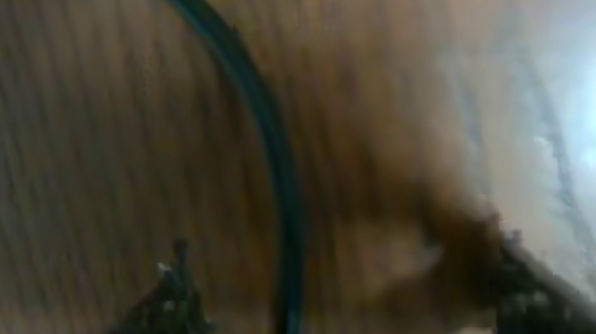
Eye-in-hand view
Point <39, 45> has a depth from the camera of 0.10 metres.
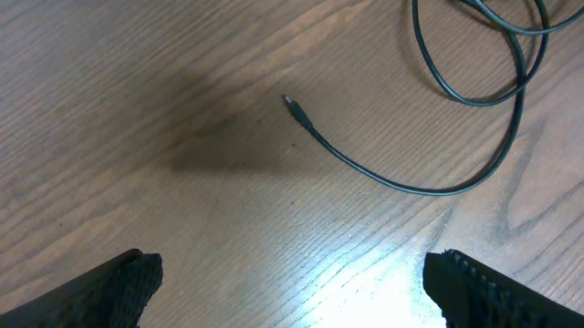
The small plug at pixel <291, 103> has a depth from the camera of 0.26 metres.
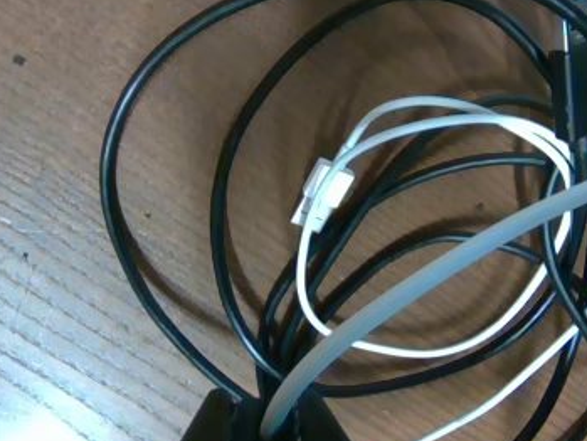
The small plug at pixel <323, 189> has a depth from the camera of 0.20 metres.
